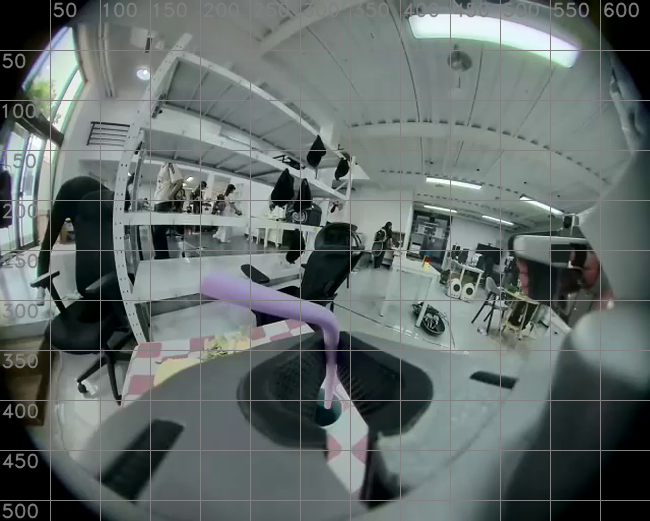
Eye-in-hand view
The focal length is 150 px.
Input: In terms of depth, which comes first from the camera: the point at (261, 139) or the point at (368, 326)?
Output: point at (261, 139)
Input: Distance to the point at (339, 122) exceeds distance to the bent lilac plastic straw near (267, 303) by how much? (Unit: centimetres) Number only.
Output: 186
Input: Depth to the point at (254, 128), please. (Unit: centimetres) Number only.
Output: 102
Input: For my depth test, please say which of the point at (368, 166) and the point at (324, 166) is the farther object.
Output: point at (368, 166)
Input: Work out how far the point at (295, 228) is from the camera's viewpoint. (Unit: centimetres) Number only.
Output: 122
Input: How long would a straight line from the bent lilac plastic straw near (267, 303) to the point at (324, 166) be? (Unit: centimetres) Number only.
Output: 215
